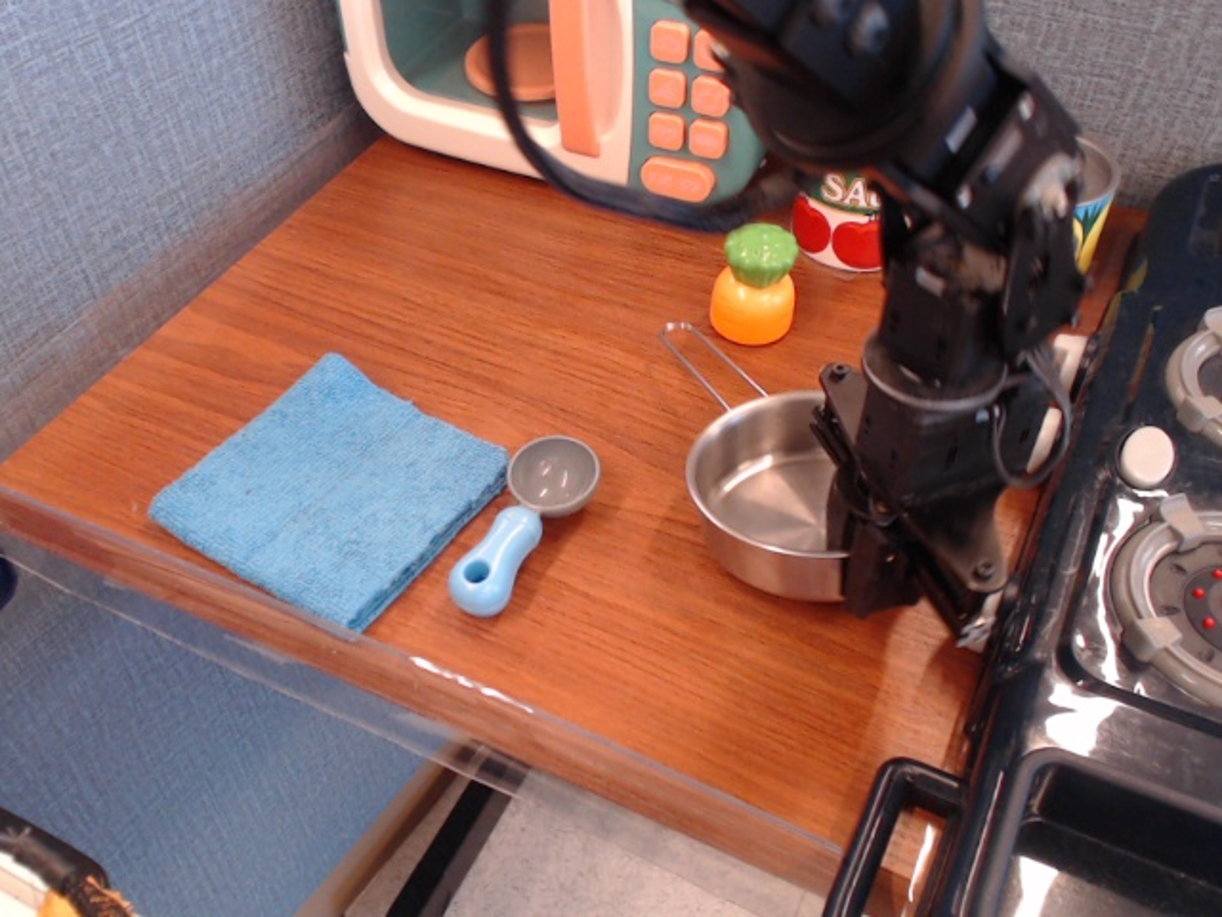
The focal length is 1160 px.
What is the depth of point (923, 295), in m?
0.31
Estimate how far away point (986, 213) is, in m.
0.26
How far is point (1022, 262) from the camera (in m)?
0.28
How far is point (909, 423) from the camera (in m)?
0.33
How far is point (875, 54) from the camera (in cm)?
20.5
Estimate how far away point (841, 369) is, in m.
0.40
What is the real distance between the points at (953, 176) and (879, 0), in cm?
6.6
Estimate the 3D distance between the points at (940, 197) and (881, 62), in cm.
5.7
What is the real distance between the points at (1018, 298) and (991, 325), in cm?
1.9
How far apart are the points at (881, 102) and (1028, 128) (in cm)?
5.7
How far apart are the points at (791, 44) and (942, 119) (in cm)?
4.0
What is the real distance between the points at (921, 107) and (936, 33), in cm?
1.3
